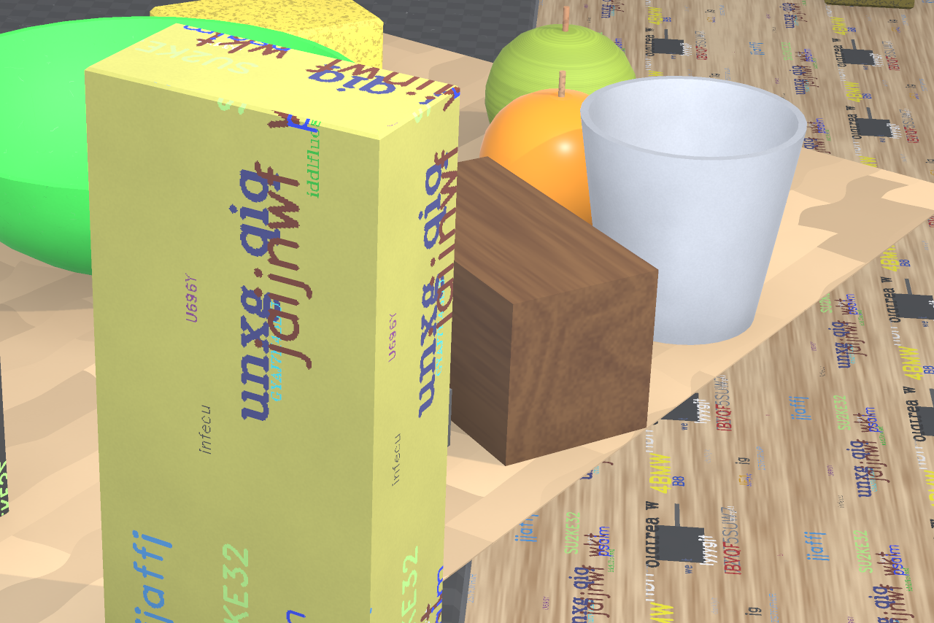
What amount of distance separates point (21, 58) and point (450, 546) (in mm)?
335

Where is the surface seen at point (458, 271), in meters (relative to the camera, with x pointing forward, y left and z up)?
(0.788, 0.003, 0.013)

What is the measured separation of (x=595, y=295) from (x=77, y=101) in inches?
11.67

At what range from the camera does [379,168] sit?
0.571m

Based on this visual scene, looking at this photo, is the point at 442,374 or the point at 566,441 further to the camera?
the point at 566,441

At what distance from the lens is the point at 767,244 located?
862 mm

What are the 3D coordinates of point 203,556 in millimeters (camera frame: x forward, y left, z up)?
(646, 70, -65)

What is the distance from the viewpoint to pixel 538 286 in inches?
30.46

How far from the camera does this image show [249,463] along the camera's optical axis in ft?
2.053

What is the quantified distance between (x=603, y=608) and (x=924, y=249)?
75.0 cm

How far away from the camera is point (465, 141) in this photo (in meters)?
1.034

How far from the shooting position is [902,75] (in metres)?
2.845

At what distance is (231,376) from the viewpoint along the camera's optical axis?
61.7 cm

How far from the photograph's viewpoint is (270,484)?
24.61 inches

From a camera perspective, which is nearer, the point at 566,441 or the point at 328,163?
the point at 328,163

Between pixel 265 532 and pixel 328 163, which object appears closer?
pixel 328 163

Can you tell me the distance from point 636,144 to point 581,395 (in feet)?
0.458
